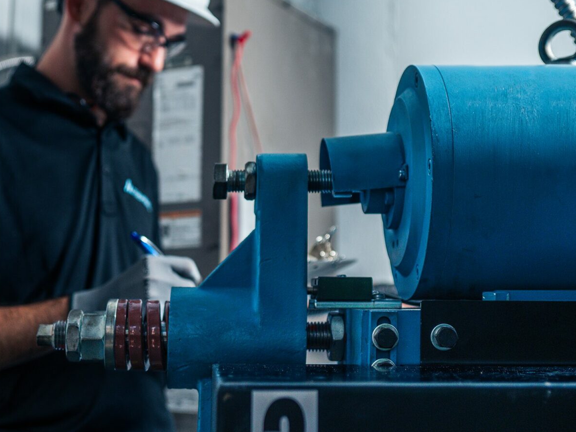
Input: How long would the blue metal bracket near column 249, row 287 be if I held it up to a ruler?
(A) 0.16 m (B) 0.56 m (C) 0.24 m (D) 0.36 m
Output: C
Input: So how long's the red insulator disc near column 154, row 335?
(A) 0.25 m (B) 0.07 m (C) 0.13 m
Output: B
Input: Of the red insulator disc near column 154, row 335 and the eyeglasses, which sits deeper in the scene?
(A) the red insulator disc (B) the eyeglasses
Output: B
